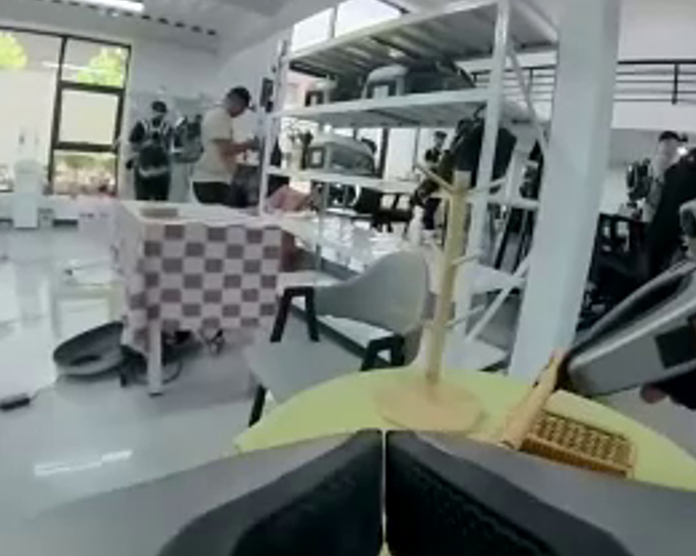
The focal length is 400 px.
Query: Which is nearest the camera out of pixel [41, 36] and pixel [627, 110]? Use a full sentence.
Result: Of pixel [41, 36] and pixel [627, 110], nearest the camera position is pixel [41, 36].
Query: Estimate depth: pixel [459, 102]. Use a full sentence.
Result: Along the camera's viewing axis, pixel [459, 102] is 5.2 feet out.
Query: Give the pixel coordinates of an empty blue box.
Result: I don't see the empty blue box anywhere in the frame.
